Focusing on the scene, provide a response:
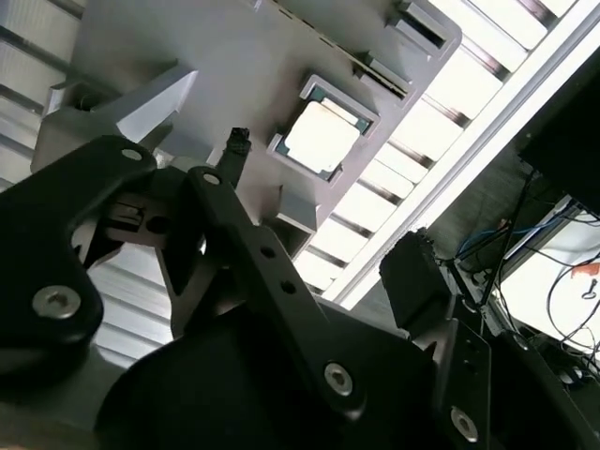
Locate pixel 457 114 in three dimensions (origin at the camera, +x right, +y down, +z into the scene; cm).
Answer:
(11.8, -8.1, 27.5)

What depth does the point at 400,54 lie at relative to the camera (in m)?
0.246

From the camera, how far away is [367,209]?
12.50 inches

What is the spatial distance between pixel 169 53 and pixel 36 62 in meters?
0.097

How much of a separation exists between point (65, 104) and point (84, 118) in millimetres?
125

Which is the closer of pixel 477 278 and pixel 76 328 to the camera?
pixel 76 328

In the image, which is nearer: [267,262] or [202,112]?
[267,262]

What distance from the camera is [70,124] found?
135 millimetres

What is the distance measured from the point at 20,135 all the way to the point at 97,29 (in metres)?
0.112

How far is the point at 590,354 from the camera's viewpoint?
5.018 ft

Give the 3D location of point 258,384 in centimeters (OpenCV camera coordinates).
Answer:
(-0.7, 2.8, 6.5)

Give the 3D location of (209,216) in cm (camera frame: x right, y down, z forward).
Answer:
(-2.2, -0.2, 9.1)

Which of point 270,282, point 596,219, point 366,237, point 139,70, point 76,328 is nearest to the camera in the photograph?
point 76,328

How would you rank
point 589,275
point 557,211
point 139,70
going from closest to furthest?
point 139,70
point 557,211
point 589,275

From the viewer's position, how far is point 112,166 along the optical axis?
0.091 metres

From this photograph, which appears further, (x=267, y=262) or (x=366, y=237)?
(x=366, y=237)

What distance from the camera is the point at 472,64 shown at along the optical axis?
25.5cm

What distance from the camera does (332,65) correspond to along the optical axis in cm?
25.0

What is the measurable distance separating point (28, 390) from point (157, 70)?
24.5 centimetres

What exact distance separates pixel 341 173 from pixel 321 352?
0.224 m

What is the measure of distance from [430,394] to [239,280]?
45mm

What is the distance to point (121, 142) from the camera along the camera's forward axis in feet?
0.333

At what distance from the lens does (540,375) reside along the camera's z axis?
0.315ft
